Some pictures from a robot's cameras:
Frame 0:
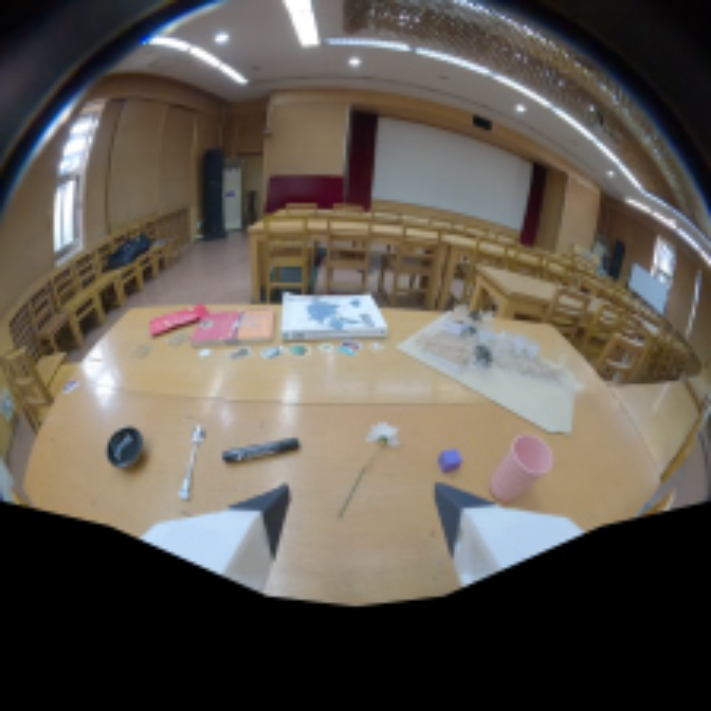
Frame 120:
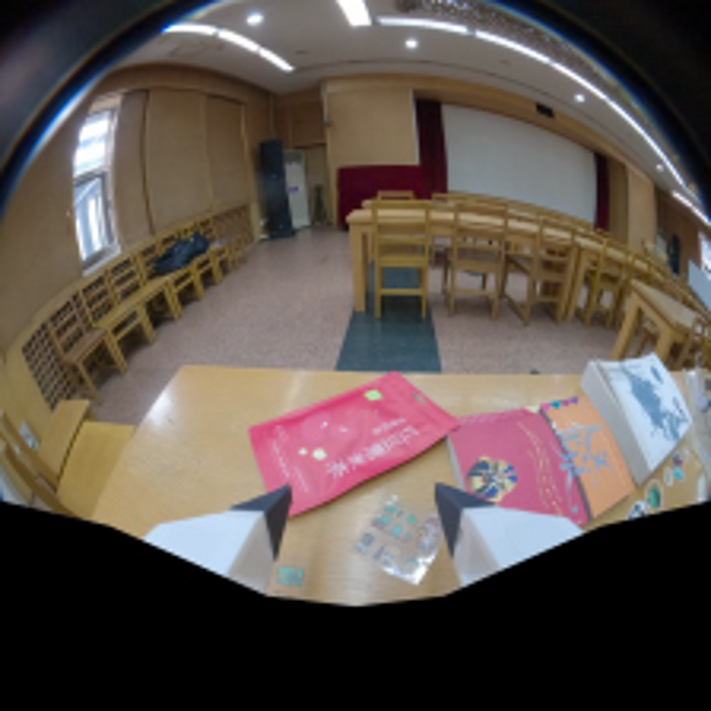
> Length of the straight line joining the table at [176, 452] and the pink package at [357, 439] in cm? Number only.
22.9
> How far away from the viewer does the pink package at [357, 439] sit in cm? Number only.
28.1
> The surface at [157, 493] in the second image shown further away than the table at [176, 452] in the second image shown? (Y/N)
N
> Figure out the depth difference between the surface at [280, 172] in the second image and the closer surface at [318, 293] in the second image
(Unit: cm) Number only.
176.2
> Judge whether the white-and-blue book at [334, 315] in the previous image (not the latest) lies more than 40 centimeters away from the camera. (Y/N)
Y
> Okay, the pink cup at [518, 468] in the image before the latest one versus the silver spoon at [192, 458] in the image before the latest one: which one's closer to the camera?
pink cup
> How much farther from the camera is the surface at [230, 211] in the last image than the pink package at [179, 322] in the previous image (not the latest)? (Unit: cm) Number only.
303.5
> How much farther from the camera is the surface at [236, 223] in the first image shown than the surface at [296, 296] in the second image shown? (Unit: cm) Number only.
307.0
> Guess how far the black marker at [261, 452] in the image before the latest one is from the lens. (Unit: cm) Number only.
41.6
